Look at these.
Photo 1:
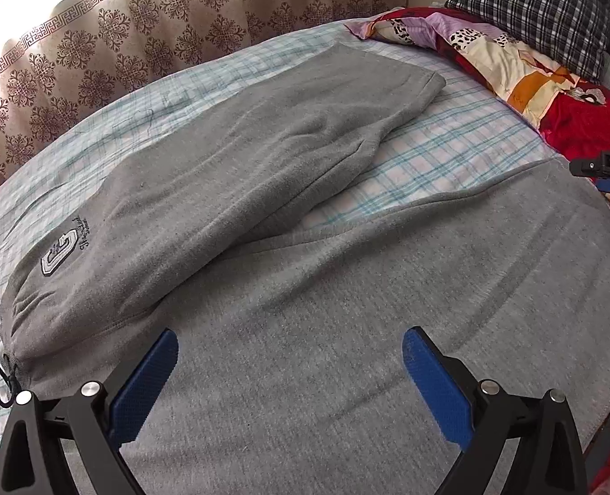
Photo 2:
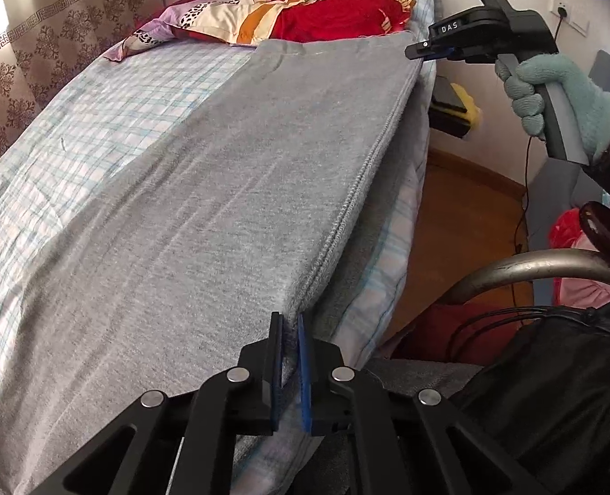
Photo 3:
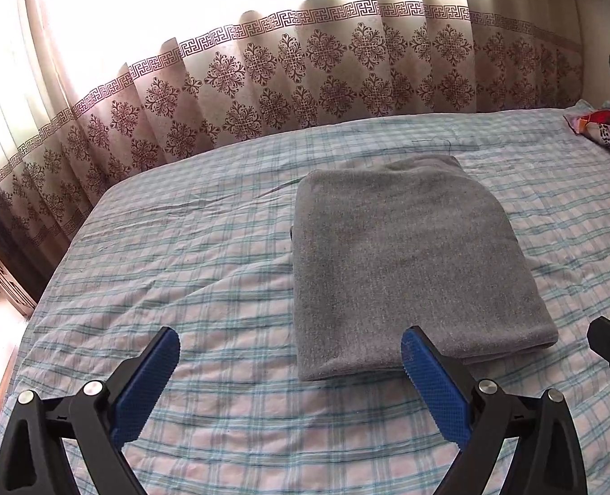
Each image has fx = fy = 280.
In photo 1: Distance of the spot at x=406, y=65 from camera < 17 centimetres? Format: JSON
{"value": false}
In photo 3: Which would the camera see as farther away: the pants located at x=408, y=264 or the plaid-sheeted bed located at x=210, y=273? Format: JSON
{"value": "plaid-sheeted bed"}
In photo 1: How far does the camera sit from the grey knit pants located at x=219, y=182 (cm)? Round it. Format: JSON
{"value_cm": 25}
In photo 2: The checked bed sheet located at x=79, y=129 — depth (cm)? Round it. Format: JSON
{"value_cm": 32}
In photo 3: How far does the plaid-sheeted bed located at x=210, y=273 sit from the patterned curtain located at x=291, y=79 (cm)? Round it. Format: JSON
{"value_cm": 60}
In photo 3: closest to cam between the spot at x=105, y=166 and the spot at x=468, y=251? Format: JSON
{"value": "spot at x=468, y=251"}
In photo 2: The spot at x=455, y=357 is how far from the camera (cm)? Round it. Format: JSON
{"value_cm": 22}
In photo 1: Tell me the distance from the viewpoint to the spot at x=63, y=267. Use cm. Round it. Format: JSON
{"value_cm": 21}
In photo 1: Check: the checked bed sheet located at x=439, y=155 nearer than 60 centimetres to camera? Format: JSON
{"value": true}
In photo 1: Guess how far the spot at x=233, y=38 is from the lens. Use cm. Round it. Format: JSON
{"value_cm": 63}
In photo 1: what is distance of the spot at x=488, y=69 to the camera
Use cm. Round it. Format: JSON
{"value_cm": 30}
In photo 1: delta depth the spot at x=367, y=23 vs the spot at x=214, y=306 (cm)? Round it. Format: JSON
{"value_cm": 28}
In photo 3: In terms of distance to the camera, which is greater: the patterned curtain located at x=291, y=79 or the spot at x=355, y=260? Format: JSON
{"value": "patterned curtain located at x=291, y=79"}
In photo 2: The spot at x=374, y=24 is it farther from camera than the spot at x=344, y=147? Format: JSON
{"value": true}
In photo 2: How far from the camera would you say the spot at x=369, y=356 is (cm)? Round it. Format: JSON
{"value_cm": 16}
